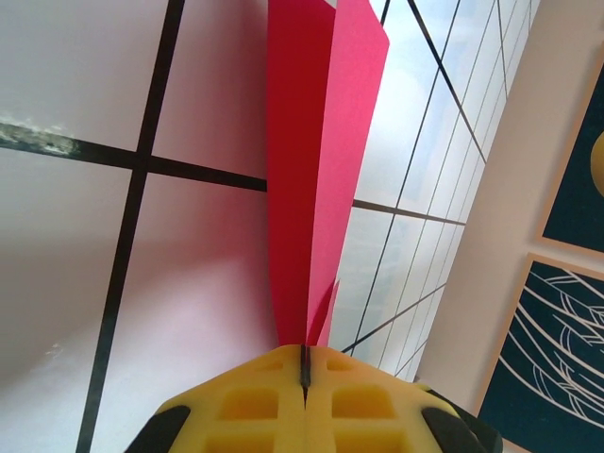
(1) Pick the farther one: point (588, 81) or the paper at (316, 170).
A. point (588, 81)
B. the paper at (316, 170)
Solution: A
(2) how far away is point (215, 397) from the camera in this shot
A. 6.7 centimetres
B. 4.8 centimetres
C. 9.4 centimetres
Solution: A
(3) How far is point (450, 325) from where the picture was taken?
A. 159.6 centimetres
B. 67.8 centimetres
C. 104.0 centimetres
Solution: B
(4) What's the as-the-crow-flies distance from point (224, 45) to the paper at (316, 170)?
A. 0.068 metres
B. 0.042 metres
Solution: B
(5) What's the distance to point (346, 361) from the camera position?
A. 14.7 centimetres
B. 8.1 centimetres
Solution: B
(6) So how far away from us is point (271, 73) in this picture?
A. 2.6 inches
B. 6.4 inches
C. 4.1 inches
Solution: C
